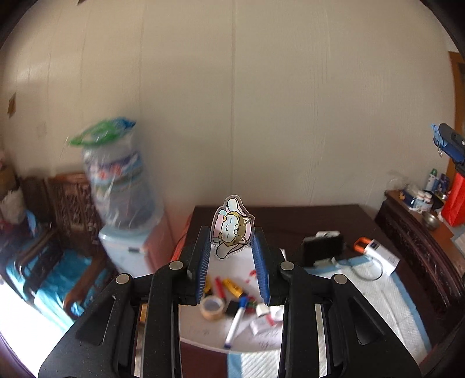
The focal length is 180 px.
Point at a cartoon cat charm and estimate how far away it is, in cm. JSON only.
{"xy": [231, 234], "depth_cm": 12.3}
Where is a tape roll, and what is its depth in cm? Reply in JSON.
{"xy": [212, 306], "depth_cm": 33.9}
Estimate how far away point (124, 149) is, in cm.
50.0
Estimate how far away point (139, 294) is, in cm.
6.1
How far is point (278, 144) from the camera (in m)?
0.691
